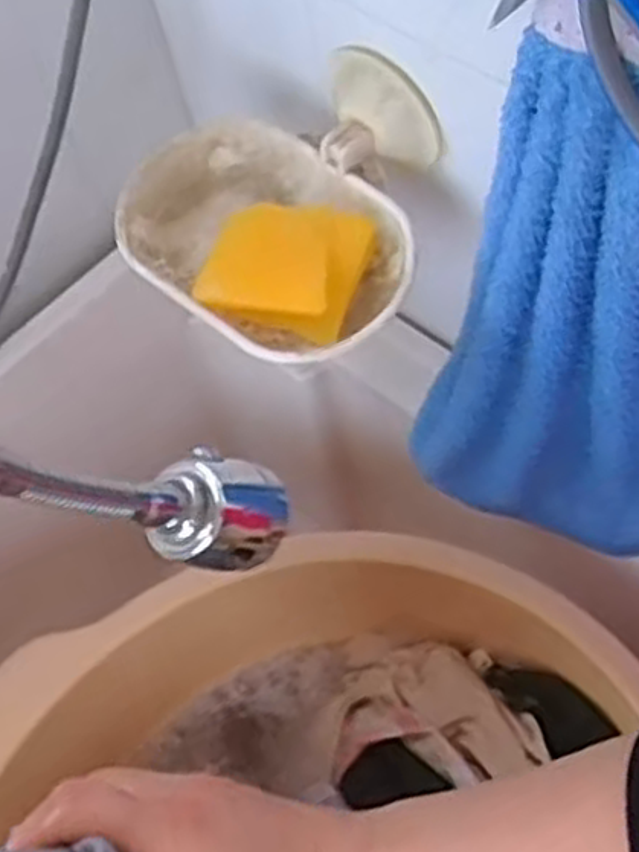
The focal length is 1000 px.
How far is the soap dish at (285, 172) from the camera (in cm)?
44.5
